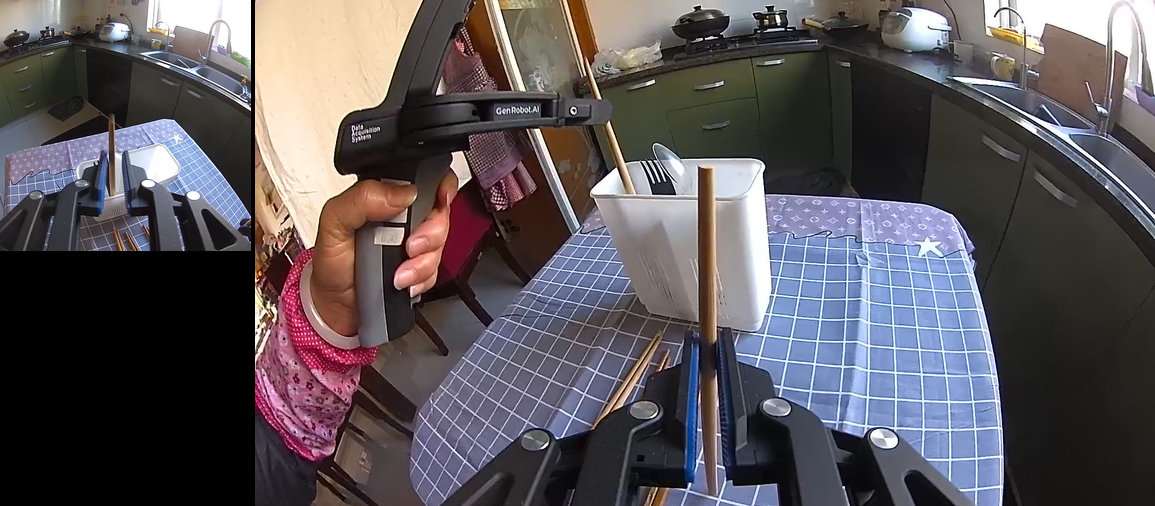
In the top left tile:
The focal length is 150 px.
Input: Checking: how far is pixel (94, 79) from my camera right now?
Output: 55.8 in.
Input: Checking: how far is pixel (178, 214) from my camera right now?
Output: 2.7 in.
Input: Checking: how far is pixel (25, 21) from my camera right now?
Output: 46.0 in.
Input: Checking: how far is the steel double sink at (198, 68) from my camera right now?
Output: 35.1 in.
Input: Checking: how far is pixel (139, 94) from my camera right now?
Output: 42.7 in.
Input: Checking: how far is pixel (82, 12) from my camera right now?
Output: 64.4 in.
